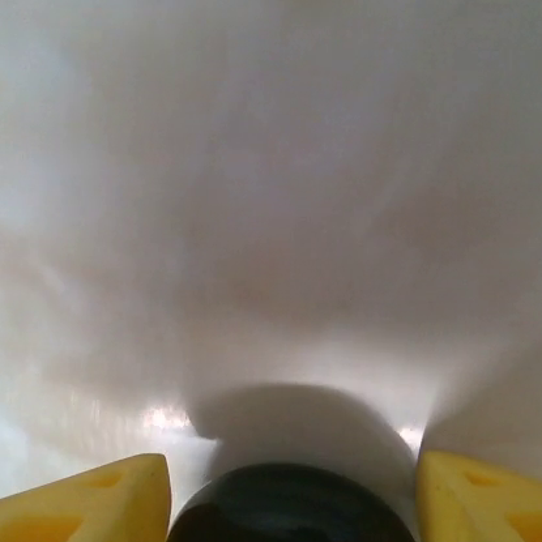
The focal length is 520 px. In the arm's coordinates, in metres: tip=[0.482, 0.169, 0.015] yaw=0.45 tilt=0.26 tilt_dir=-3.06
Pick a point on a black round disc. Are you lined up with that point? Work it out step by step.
Black round disc: pixel (290, 540)
Spot straight below the gripper: (293, 479)
Gap right in the image ≈ 0.002 m
Gap up in the image ≈ 0.000 m
Image right, in the arm's axes = (cos(yaw), sin(yaw)) = (cos(0.45), sin(0.45)) = (0.900, 0.435)
Image up, in the arm's axes = (-sin(yaw), cos(yaw)) = (-0.435, 0.900)
Move = gap right × image right + gap up × image up = 0.002 × (0.900, 0.435) + 0.000 × (-0.435, 0.900) = (0.002, 0.001) m
Target = tip + move = (0.482, 0.169) + (0.002, 0.001) = (0.484, 0.170) m
Distance to move = √(0.002² + 0.001²) = 0.002 m
Lined up (within 0.02 m)? 0.002 < 0.02, so yes
